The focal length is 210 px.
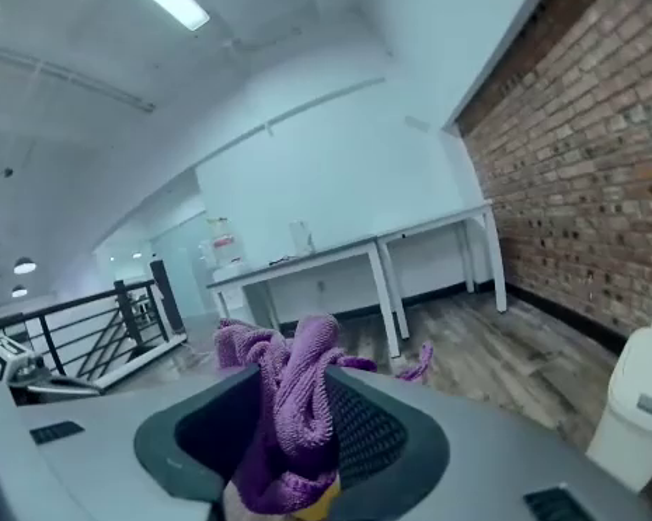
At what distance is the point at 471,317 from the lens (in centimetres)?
137.7

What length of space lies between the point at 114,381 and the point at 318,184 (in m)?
3.124

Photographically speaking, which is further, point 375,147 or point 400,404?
point 375,147

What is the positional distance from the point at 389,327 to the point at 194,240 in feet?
9.294

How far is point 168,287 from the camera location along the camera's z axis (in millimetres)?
2503

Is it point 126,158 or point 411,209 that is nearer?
point 411,209

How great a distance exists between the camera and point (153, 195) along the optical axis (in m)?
2.279

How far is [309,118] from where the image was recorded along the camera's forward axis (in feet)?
5.992

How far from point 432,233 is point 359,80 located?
158.0 cm

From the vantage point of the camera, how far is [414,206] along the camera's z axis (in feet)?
5.784

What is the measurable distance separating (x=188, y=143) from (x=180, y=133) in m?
0.238

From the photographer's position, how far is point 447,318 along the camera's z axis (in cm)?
148.2

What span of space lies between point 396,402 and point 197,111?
10.209ft

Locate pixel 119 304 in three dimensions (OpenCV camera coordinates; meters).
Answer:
(-3.149, 0.686, 2.319)

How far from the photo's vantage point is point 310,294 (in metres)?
2.057

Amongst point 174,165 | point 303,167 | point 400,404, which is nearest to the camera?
point 400,404

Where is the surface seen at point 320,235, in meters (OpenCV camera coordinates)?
(-0.049, -0.225, 1.939)

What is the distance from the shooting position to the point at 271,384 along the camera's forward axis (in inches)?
3.75

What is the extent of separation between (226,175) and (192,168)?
57.5cm

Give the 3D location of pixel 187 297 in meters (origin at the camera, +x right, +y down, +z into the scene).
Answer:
(-2.195, 0.597, 2.899)

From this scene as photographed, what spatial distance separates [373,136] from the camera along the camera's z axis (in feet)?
5.745

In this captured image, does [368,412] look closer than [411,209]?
Yes

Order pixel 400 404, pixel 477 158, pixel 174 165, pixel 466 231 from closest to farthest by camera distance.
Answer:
pixel 400 404
pixel 477 158
pixel 466 231
pixel 174 165
